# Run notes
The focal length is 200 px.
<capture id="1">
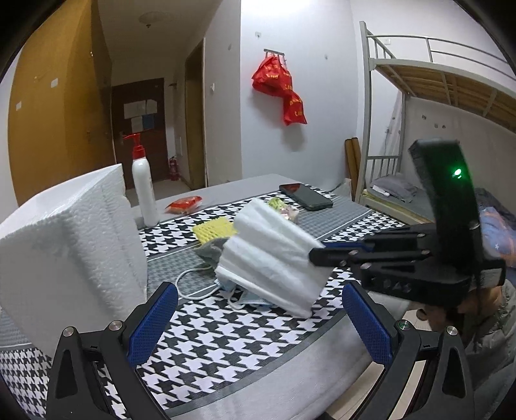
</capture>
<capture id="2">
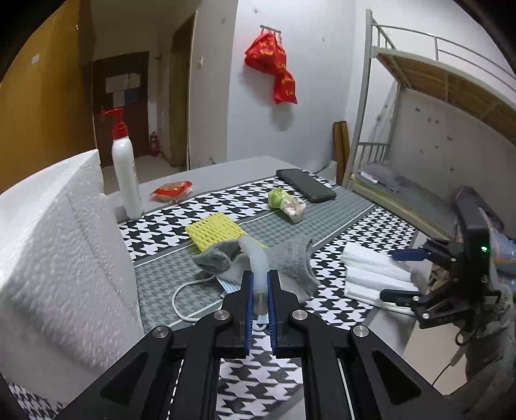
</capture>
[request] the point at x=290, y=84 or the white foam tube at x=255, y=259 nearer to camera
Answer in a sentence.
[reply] The white foam tube at x=255, y=259 is in front.
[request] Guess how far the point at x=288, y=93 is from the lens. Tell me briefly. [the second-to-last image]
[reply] About 1.28 m from the camera.
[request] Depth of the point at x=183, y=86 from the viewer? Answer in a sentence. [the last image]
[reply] The depth is 1.99 m.
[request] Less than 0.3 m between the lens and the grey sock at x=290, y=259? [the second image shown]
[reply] Yes
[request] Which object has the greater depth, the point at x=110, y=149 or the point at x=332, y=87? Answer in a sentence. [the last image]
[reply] The point at x=110, y=149 lies farther out.
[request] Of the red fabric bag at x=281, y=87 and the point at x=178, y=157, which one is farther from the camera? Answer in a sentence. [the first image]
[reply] The point at x=178, y=157 is further away.
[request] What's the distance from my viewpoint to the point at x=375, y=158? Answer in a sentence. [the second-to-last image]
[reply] That's 1.32 m.
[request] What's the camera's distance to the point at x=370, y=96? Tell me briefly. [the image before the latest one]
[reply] Maybe 1.01 m.
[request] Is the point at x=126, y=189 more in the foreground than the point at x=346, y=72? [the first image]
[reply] No
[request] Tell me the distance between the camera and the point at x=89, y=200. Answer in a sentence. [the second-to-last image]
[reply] The depth is 0.10 m.
